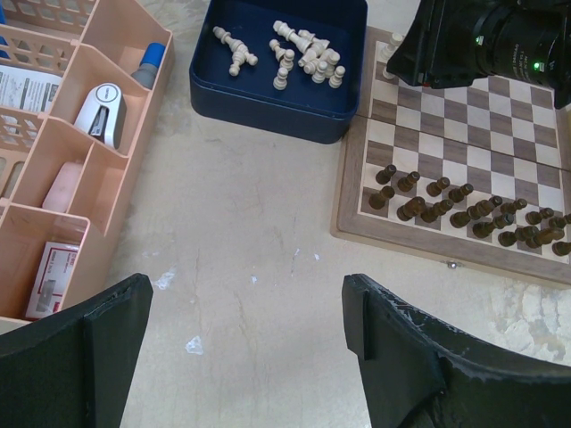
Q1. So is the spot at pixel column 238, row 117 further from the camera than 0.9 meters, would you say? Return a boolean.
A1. False

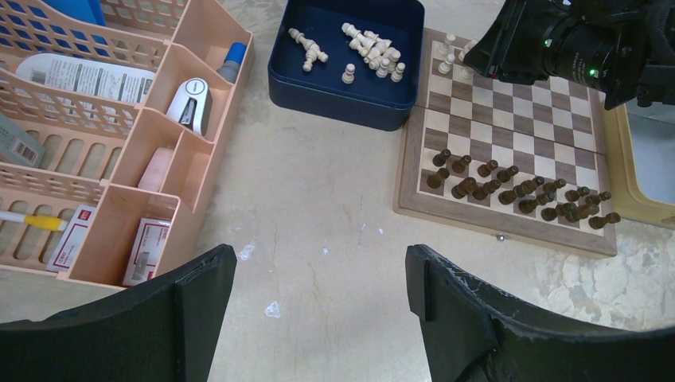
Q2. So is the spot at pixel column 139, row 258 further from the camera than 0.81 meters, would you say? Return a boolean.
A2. False

